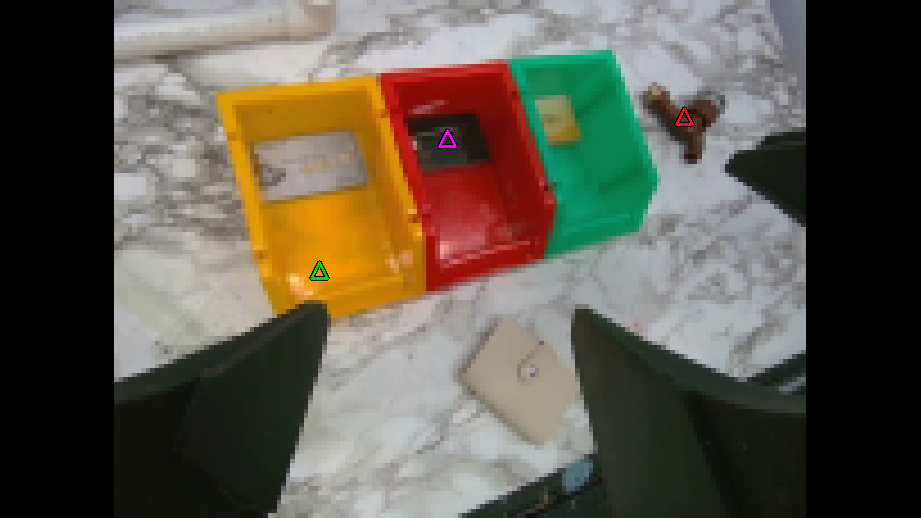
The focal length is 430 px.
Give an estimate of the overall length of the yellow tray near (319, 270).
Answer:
180 mm
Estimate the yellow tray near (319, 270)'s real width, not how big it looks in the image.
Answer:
117 mm
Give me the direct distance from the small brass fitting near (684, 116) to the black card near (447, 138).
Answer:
305 mm
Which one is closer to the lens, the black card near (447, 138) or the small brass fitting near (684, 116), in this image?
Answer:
the black card
